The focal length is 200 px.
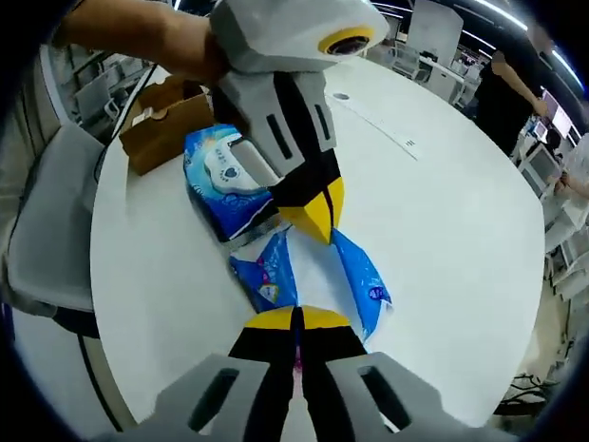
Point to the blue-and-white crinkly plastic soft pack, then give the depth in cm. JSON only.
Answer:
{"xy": [359, 280], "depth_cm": 14.3}

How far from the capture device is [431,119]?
41.5cm

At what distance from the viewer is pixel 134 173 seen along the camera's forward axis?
0.271 metres

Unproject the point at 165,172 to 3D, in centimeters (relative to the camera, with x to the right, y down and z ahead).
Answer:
(-20.9, -7.8, 26.9)

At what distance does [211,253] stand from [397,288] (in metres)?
0.205

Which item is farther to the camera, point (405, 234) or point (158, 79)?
point (158, 79)

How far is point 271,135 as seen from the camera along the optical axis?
0.095 m

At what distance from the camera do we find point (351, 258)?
15.0 cm

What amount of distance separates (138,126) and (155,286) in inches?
8.95

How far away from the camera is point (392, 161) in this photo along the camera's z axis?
29.3 cm

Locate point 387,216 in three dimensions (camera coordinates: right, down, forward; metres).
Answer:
(0.117, -0.006, 0.234)

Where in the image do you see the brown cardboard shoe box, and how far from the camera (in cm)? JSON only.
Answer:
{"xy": [163, 127], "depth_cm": 23.5}

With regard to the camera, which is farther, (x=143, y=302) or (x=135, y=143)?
(x=135, y=143)

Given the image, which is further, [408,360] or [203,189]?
[203,189]

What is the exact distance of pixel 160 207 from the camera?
233 millimetres

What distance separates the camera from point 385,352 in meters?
0.150

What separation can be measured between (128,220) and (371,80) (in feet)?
2.563

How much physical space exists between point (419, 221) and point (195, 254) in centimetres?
28.2

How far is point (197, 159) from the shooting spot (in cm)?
23.8

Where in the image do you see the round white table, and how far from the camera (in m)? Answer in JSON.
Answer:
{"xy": [449, 203], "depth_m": 0.252}
